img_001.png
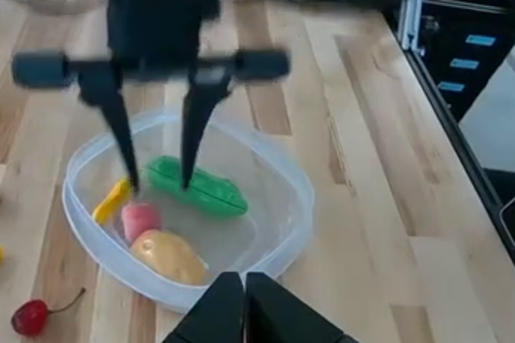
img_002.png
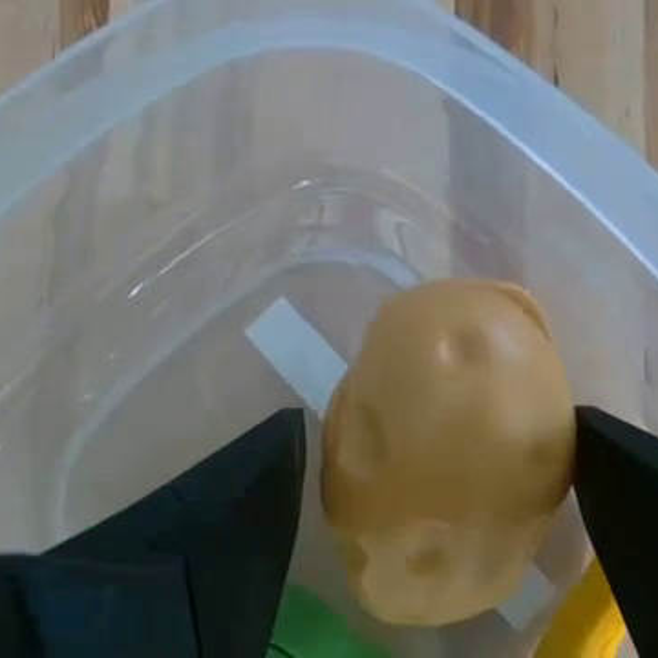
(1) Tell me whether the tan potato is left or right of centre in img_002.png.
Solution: Right
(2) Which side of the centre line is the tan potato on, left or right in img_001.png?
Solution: Left
